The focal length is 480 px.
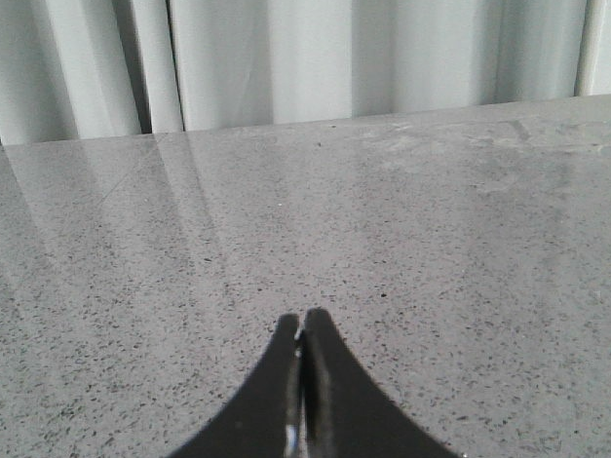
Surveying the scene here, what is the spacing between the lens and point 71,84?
0.639m

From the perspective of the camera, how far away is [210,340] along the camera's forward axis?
0.257 m

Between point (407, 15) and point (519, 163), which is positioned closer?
point (519, 163)

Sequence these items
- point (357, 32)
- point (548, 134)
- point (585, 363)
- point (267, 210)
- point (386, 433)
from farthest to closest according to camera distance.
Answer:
point (357, 32)
point (548, 134)
point (267, 210)
point (585, 363)
point (386, 433)

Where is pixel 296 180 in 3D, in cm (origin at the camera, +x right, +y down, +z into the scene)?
(-0.8, -4.6, 45.7)

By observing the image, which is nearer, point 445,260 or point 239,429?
point 239,429

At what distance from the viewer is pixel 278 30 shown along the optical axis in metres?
0.609

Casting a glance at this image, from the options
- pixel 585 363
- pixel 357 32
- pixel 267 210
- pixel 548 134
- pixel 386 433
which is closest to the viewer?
pixel 386 433

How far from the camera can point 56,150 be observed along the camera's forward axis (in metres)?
0.622

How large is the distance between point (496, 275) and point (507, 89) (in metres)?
0.465

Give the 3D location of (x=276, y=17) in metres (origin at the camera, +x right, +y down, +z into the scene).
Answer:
(-0.037, -0.267, 0.601)

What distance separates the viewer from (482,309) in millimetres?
262

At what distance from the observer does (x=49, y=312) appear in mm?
292

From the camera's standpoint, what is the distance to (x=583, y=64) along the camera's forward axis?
24.94 inches

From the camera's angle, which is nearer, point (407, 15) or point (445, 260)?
point (445, 260)

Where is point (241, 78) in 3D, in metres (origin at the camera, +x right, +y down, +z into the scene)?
(-0.086, -0.201, 0.637)

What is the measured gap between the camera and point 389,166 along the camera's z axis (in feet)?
1.546

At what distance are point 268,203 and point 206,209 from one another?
2.12 inches

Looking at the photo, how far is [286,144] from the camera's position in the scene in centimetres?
56.4

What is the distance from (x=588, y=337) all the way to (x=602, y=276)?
0.061 metres

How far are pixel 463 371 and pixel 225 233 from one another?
0.682ft

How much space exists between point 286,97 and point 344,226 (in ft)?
1.121

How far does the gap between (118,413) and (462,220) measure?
25.8 cm
